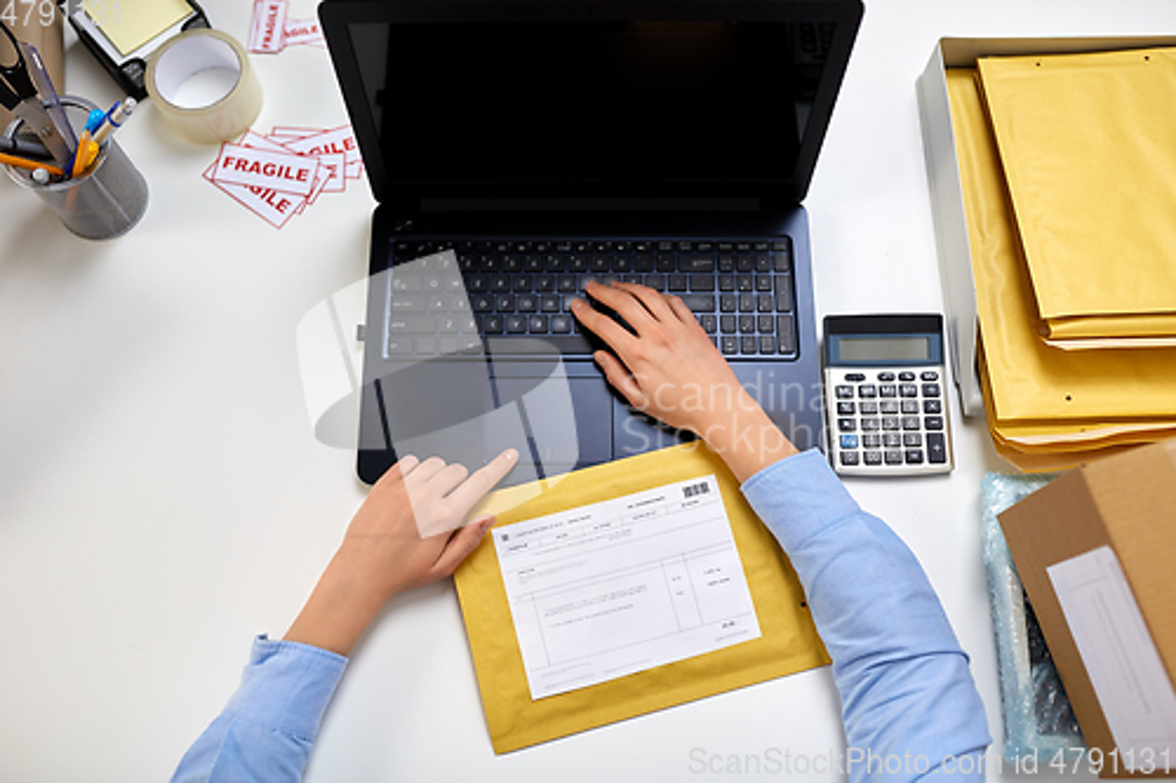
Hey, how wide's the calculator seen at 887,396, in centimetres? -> 10.5 cm.
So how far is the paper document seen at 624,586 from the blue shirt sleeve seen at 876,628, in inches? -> 8.2 in.
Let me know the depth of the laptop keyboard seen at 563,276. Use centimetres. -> 92.4 cm.
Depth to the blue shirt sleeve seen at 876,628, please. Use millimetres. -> 805 mm.
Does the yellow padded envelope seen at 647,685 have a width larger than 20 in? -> No.
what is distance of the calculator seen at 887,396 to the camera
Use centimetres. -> 88.5 cm.
